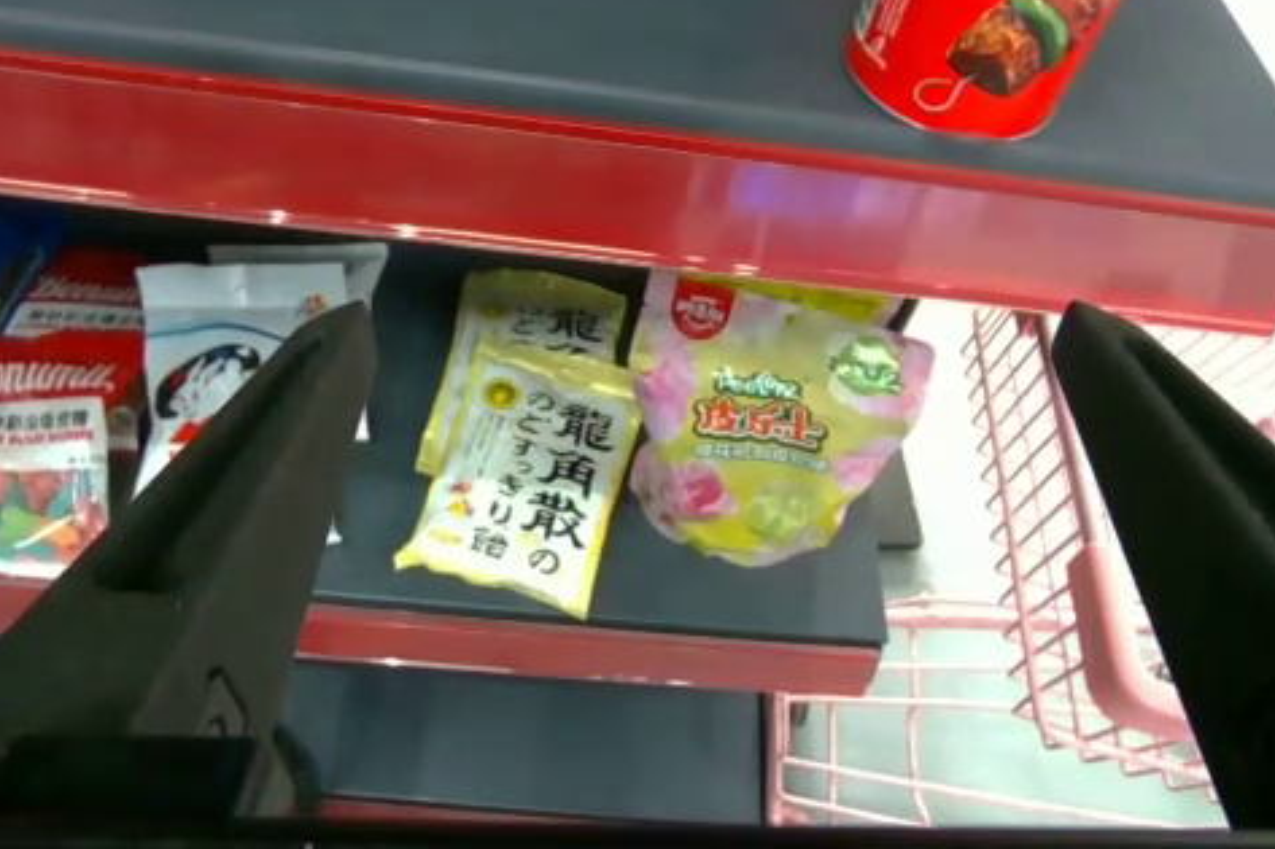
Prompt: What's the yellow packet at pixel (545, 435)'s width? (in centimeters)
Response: 12.0 centimeters.

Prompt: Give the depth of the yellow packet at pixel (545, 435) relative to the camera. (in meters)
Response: 0.634 meters.

